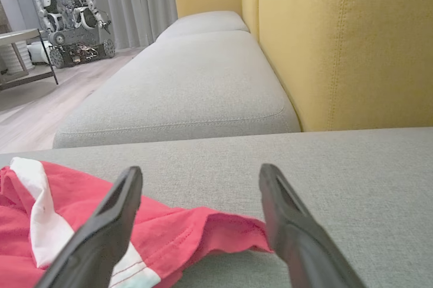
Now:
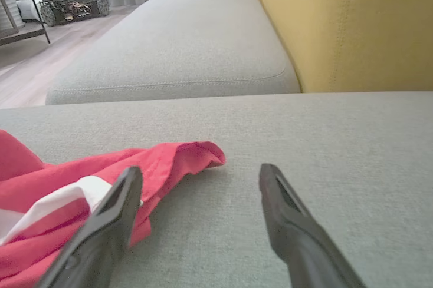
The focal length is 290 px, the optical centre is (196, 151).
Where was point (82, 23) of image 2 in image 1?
[89, 64]
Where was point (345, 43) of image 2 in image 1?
[340, 84]
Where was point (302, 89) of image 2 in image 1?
[302, 126]
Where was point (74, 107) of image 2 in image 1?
[81, 151]
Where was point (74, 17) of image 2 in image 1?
[82, 59]
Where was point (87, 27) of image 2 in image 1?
[93, 68]
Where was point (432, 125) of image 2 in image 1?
[430, 163]
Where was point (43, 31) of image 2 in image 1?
[52, 73]
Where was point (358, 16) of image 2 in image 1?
[351, 58]
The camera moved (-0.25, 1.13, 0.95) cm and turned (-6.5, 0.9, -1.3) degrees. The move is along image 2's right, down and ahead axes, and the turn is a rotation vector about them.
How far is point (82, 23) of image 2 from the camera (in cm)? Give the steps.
Same point in image 1: (89, 64)
Lens distortion: small
Without the rotation = (89, 64) rotated by (6.5, -0.9, 1.3) degrees = (82, 23)
Disparity in x = 82 - 82 = 0 px, too small to triangulate
Estimated depth ≈ 294.4 cm
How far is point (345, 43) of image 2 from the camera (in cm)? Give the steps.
Same point in image 1: (340, 84)
Lens distortion: small
Without the rotation = (340, 84) rotated by (6.5, -0.9, 1.3) degrees = (341, 52)
Disparity in y = 52 - 43 = 9 px, too small to triangulate
Estimated depth ≈ 47.1 cm
